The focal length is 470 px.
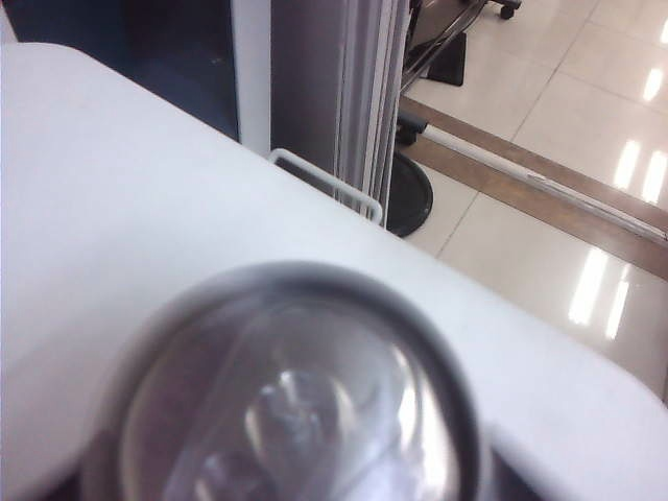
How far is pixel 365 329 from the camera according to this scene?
216 mm

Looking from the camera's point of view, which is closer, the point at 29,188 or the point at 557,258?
the point at 29,188

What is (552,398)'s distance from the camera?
20.5cm

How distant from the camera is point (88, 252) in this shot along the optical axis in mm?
224

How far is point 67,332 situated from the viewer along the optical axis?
0.652ft

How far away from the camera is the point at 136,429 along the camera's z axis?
0.18 metres

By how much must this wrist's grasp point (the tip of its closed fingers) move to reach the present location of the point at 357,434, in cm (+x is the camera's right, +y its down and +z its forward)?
(1.5, 3.4, 9.0)

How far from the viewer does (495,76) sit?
1827 mm

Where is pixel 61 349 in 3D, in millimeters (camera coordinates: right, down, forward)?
(-115, 40, 194)

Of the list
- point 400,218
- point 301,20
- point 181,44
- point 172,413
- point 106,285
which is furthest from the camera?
point 400,218

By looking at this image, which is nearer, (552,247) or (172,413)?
(172,413)

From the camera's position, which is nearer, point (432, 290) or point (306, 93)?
point (432, 290)

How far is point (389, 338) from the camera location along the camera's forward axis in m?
0.21

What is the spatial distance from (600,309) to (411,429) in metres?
1.22

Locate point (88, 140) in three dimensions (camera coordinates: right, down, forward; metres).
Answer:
(-0.145, -0.063, 0.271)

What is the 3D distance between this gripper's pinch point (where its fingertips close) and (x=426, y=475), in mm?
105

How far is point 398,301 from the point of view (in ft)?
0.75

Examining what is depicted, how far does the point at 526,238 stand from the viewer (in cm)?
134.9

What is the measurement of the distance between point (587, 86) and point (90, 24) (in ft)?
6.28

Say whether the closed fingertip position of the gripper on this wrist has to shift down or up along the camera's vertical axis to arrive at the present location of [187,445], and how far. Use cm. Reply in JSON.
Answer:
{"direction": "down", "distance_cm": 3.3}

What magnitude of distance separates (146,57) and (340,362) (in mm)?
468

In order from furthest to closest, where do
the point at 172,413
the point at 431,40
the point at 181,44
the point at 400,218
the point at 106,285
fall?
1. the point at 431,40
2. the point at 400,218
3. the point at 181,44
4. the point at 106,285
5. the point at 172,413

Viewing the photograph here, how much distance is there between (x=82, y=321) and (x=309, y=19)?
0.56m

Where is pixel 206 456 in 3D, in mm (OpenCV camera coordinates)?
(-50, 75, 173)

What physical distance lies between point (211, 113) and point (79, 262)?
48.3cm

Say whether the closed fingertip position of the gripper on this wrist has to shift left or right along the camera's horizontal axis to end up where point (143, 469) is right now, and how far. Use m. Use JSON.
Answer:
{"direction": "left", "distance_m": 0.061}

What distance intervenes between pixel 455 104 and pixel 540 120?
304 millimetres
